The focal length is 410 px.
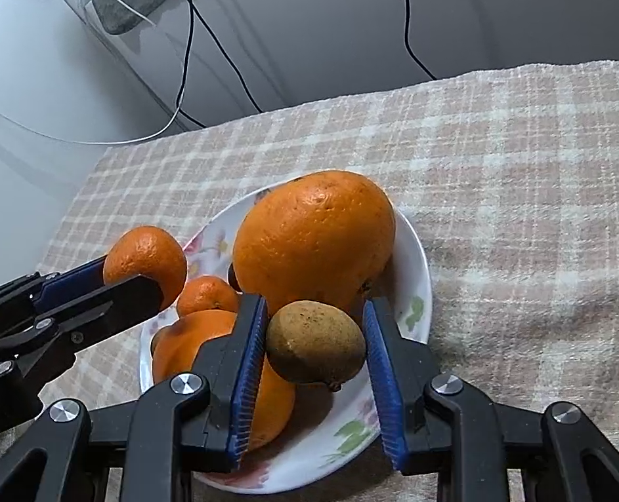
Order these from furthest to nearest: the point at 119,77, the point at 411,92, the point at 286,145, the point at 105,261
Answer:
1. the point at 119,77
2. the point at 286,145
3. the point at 411,92
4. the point at 105,261

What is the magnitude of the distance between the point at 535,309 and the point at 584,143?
10.7 centimetres

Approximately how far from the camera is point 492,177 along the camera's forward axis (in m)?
0.213

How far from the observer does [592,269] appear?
0.519 feet

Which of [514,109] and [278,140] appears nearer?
[514,109]

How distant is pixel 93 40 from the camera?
52.5 centimetres

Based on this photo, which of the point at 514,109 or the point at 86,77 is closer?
the point at 514,109

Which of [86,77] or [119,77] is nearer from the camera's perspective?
[86,77]

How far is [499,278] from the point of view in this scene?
0.598 feet

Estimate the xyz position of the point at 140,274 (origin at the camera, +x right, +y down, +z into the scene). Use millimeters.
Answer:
(-66, 10, 148)

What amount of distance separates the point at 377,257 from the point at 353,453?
8.0cm

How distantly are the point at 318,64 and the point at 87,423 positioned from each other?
499mm

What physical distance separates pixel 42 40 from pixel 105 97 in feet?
0.485

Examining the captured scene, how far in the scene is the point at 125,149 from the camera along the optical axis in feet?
1.682

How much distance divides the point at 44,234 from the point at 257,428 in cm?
50.4

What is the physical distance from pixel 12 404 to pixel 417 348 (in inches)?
4.79

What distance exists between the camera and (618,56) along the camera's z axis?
0.306 meters

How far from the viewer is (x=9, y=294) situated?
16.4 centimetres

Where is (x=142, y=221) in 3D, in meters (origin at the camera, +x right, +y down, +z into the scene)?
(-0.168, -0.027, 0.382)

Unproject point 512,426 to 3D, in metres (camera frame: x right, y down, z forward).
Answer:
(0.042, 0.038, 0.072)

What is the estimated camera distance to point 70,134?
1.710 ft

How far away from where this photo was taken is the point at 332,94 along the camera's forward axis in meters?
0.521

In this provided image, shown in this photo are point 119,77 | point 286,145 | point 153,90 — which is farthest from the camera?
point 153,90
